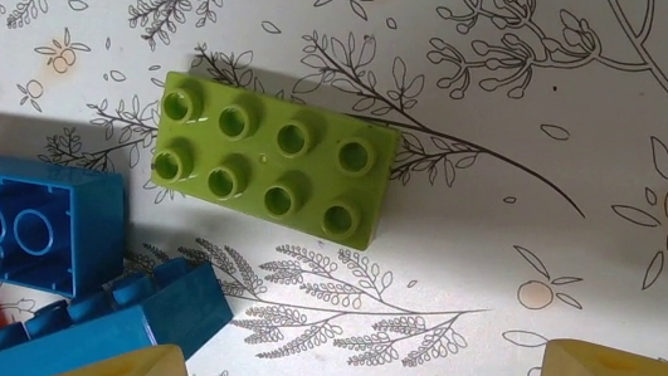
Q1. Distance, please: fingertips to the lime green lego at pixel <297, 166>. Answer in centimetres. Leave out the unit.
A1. 5.2

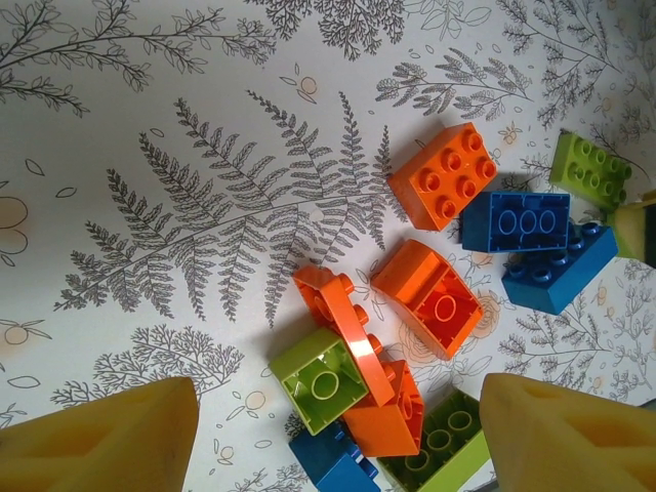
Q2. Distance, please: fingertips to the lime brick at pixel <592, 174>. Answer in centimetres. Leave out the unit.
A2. 23.4

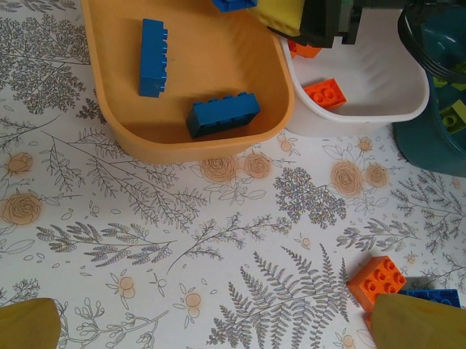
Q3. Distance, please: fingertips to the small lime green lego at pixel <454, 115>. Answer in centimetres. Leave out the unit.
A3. 43.2

